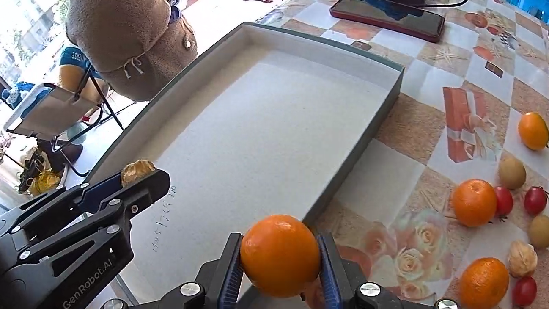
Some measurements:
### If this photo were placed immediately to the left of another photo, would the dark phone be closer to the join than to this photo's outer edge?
yes

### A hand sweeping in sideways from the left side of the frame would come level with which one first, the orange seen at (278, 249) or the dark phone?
the orange

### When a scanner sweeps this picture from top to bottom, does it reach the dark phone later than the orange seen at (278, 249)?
no

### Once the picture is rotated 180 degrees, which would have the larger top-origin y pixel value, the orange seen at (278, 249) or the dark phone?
the dark phone

